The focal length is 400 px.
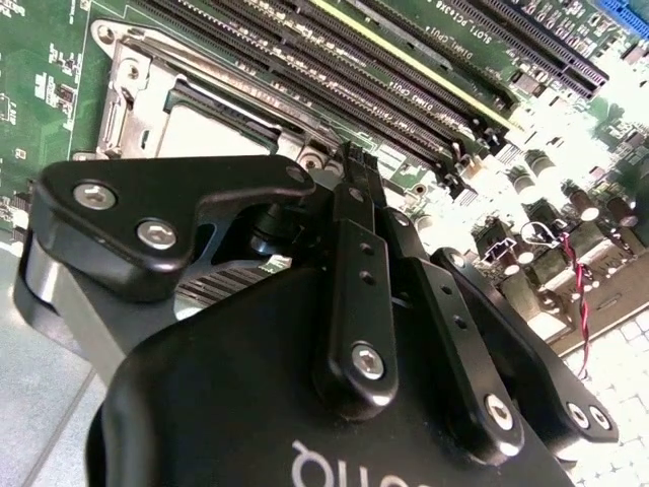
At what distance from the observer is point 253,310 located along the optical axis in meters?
0.076

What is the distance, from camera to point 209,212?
0.093 metres

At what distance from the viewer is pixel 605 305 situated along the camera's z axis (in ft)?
0.530

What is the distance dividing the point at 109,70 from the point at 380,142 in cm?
10.3

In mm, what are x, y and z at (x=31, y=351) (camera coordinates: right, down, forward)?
(-125, 47, 172)

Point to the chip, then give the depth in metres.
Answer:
[202,133], 0.149 metres

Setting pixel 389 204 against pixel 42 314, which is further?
pixel 389 204

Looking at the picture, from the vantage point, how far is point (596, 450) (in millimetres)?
84

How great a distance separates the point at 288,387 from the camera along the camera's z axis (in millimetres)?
66

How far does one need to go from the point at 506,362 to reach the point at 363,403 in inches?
2.23

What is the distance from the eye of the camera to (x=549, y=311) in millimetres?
168

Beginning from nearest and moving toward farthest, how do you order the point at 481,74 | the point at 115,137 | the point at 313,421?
the point at 313,421, the point at 481,74, the point at 115,137

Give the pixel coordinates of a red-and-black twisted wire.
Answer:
(580,289)

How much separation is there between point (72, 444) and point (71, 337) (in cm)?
10.9

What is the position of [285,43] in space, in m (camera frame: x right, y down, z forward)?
(-0.012, -0.065, 0.130)

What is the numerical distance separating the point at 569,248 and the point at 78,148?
0.655 ft

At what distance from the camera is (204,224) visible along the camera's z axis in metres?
0.095

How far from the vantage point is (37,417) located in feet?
0.516

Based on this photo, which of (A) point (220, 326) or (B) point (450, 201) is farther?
(B) point (450, 201)
